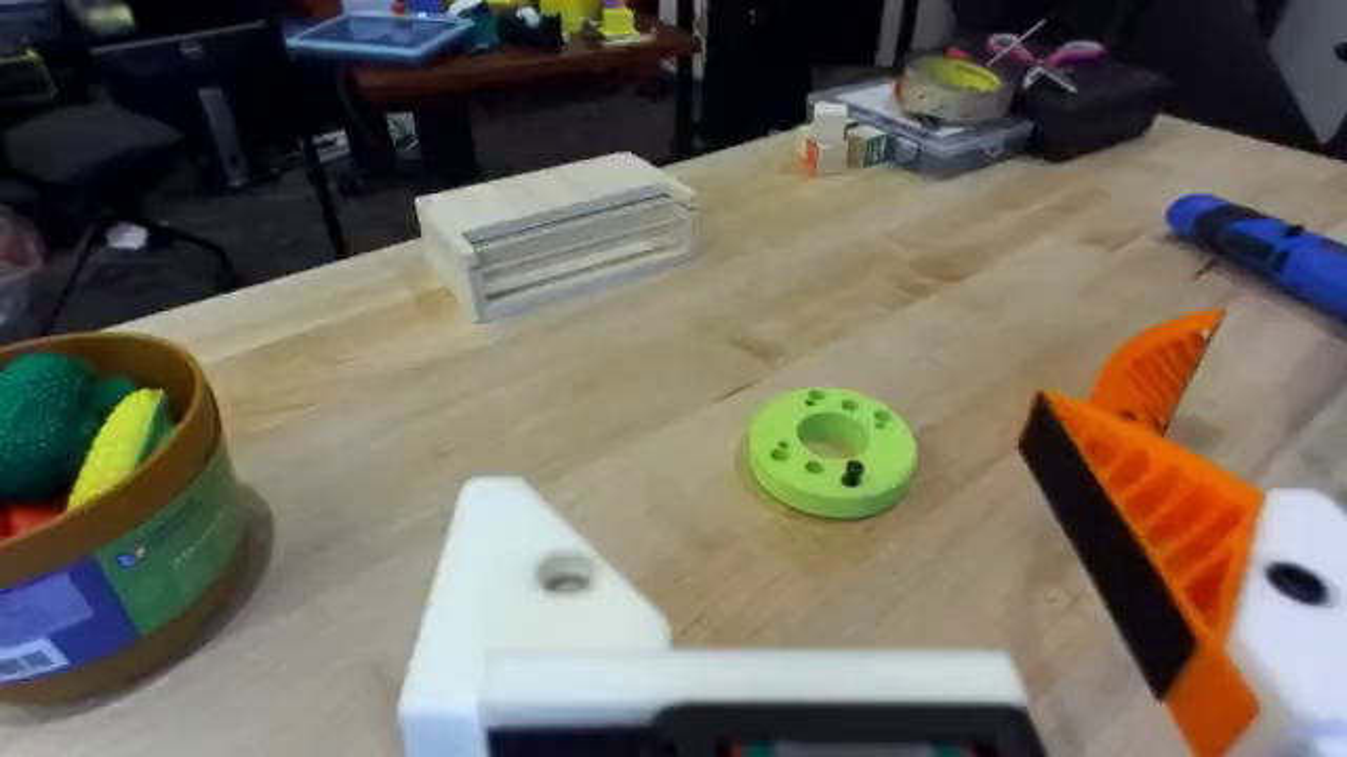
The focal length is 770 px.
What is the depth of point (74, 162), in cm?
187.6
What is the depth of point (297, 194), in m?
2.821
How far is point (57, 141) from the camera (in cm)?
194.8
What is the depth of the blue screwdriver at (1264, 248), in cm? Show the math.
True size ≈ 4.3 cm
Opposite edges: (1252, 274), (1279, 220)
Size in pixels = sqrt((1279 - 1252)^2 + (274 - 220)^2) = 60 px
Depth = focal length * true size / size in pixels = 770 * 4.3 / 60 = 55.2 cm
